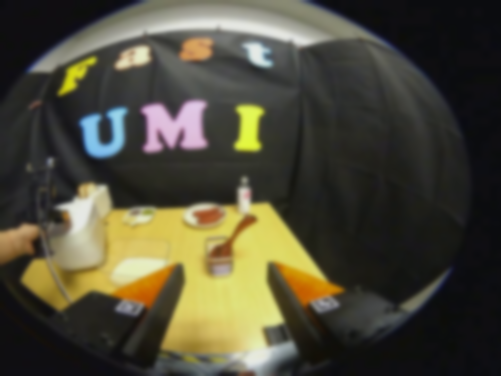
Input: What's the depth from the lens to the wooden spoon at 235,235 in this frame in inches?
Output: 17.0in
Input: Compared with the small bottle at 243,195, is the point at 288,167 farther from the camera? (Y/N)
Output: Y
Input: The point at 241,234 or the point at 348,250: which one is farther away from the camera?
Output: the point at 348,250
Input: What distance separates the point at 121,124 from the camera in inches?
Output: 25.3in
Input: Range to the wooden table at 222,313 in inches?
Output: 11.3in
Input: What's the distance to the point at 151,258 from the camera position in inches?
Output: 16.8in
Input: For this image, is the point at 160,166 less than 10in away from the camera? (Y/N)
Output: N
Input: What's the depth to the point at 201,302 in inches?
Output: 12.3in
